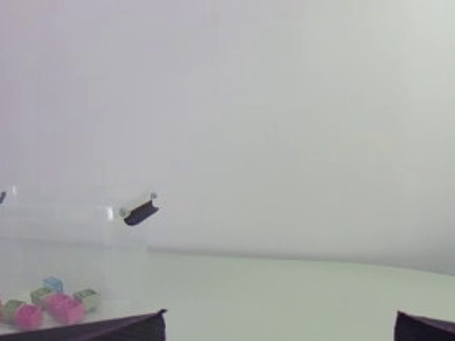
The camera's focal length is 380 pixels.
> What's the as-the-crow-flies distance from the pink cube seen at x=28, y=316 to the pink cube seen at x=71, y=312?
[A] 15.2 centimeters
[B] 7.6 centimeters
[B]
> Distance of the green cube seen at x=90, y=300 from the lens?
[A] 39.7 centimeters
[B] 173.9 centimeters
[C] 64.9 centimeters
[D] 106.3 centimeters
[A]
